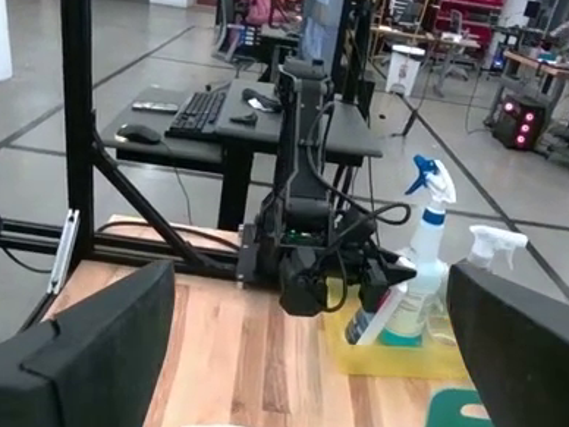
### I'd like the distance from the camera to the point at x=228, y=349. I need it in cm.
76.9 cm

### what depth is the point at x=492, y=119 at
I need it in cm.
559.6 cm

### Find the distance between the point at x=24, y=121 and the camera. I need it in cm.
356.2 cm

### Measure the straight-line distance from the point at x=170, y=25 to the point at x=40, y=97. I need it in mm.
2475 mm

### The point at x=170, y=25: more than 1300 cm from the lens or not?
Nope

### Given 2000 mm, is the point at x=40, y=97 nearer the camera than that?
Nope

